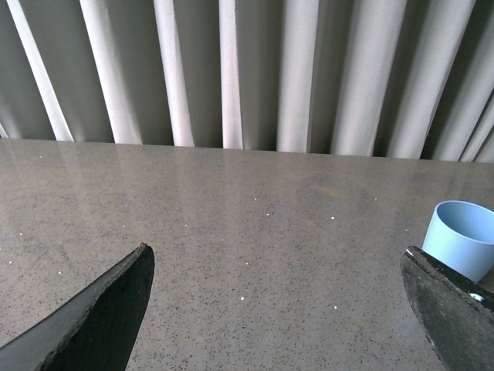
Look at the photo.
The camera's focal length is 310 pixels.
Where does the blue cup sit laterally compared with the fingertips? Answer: Right 22.1 centimetres.
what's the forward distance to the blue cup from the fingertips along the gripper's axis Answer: 18.0 centimetres.
